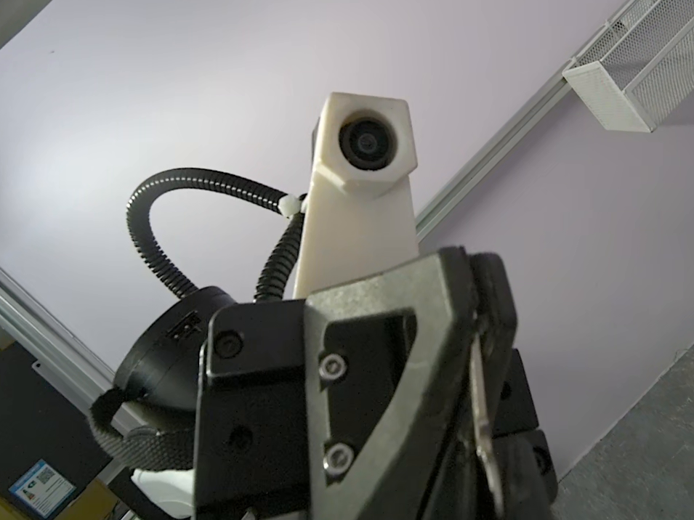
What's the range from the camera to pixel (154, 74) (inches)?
28.7 inches
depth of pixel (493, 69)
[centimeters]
63.8 centimeters
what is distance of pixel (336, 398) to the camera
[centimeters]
13.9 centimeters
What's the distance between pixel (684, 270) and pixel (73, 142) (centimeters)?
87.5 centimeters
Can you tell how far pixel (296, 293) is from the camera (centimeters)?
19.0 centimeters
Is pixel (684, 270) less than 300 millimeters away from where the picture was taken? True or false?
False
